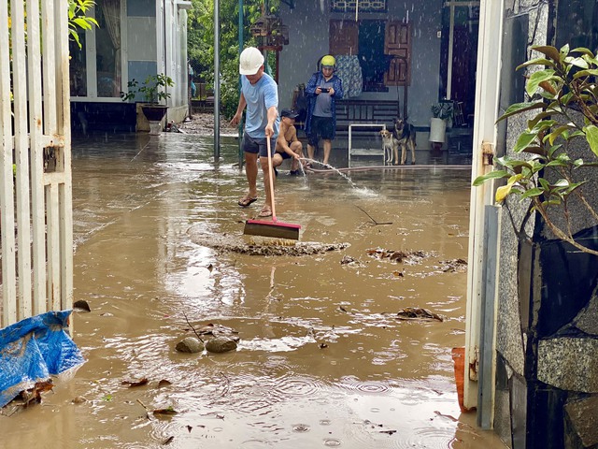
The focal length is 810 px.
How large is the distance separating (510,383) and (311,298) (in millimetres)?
2609

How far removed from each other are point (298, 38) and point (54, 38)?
13698 millimetres

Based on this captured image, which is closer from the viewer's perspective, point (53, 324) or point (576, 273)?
point (576, 273)

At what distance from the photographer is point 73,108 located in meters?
22.5

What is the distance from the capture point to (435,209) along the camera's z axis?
10336 mm

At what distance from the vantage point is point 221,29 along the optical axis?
1004 inches

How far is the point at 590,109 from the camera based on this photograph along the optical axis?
2.93 m

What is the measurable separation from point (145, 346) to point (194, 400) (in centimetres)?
93

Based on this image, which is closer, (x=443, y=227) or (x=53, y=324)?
(x=53, y=324)

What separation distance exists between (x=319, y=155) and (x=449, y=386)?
41.0ft

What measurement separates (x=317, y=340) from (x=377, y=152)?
37.4ft

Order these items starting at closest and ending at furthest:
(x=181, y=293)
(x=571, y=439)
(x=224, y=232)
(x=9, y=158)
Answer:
(x=571, y=439)
(x=9, y=158)
(x=181, y=293)
(x=224, y=232)

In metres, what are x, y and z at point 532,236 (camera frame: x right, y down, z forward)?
(0.96, 0.05, 3.32)

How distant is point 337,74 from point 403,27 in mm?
1731

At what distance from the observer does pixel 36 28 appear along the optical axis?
423 centimetres

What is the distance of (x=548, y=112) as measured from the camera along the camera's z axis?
2932 millimetres

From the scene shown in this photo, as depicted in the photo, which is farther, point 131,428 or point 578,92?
point 131,428

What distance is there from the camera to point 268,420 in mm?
3871

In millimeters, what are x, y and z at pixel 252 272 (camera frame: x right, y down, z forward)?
(-391, 407, 6832)

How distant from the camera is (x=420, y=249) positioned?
781 centimetres

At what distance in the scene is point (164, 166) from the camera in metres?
14.6

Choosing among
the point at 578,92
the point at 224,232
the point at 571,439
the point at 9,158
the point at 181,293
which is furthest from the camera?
the point at 224,232

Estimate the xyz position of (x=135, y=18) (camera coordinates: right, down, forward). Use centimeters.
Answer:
(-443, -557, 2183)
